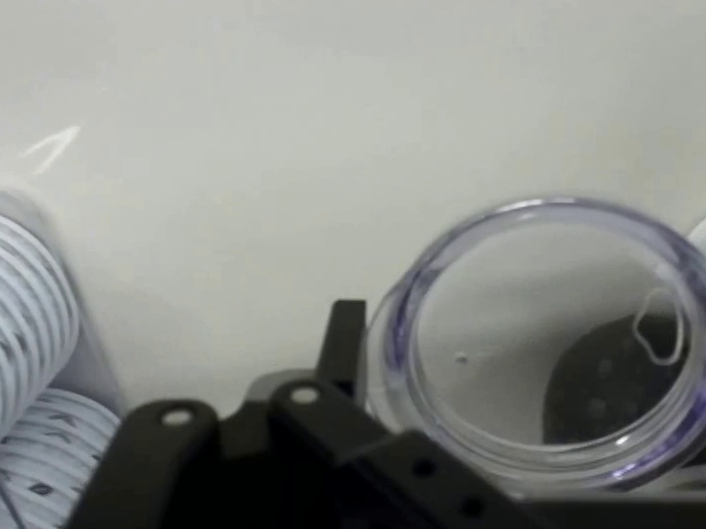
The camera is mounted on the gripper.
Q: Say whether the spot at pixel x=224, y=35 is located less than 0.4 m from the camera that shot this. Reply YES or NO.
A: YES.
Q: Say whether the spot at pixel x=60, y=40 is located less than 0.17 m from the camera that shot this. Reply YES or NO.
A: NO.
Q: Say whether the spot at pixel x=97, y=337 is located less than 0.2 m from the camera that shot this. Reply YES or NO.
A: NO.
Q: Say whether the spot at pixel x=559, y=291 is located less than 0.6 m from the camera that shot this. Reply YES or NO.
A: YES.
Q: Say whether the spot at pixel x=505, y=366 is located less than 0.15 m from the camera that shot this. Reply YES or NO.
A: NO.
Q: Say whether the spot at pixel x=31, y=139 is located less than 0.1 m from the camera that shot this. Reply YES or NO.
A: NO.
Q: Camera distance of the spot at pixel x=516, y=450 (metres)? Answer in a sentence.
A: It's about 0.168 m away.
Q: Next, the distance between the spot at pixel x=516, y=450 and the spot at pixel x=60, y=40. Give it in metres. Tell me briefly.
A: ~0.229 m
